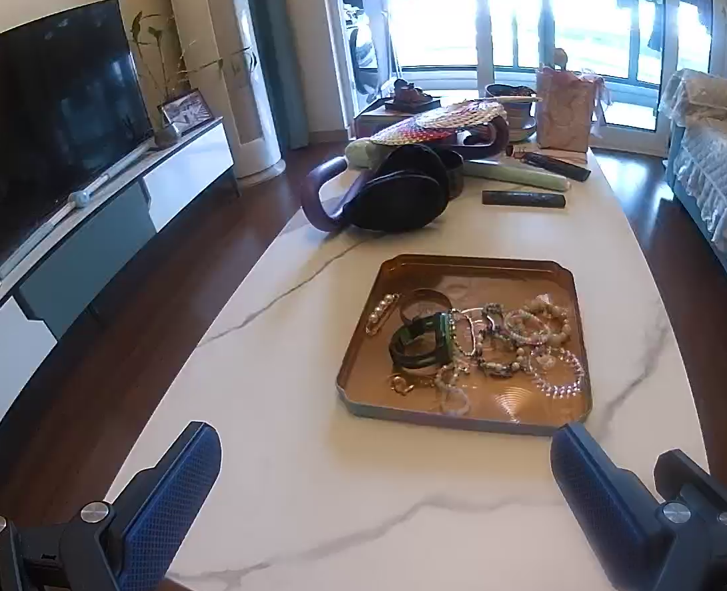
Estimate depth: pixel (304, 47). (Unit: centimeters) A rough figure will do. Digits only. 196
Estimate depth: pixel (158, 20). (Unit: centimeters) A rough figure will do. Digits only. 134
Estimate depth: pixel (704, 376). (Unit: centimeters) A rough figure will do. Digits only. 74
Estimate depth: pixel (691, 314). (Unit: centimeters) A rough figure will do. Digits only. 90
Estimate depth: pixel (308, 410). (Unit: centimeters) A rough figure will do. Digits only. 40
Estimate depth: pixel (317, 339). (Unit: centimeters) A rough figure will do. Digits only. 48
How far from the camera would you say pixel (575, 434) is (centimeters)? A rough figure will do. Digits only. 10
